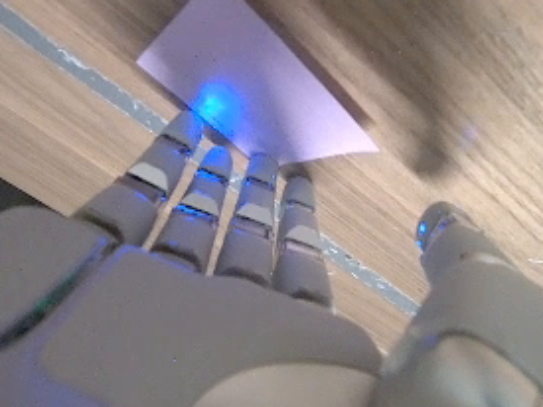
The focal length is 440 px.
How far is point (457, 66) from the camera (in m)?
0.10
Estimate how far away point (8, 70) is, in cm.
17.1
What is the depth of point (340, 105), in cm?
12.1
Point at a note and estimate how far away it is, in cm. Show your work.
Position in the image: (241, 76)
Opposite edges: (176, 17), (318, 159)
Apparent size = √((318 - 176)² + (159 - 17)²) = 201 px
Physical size ≈ 5.8 cm
Distance from the camera = focal length · physical size / apparent size = 440 · 5.8 / 201 = 12.7 cm
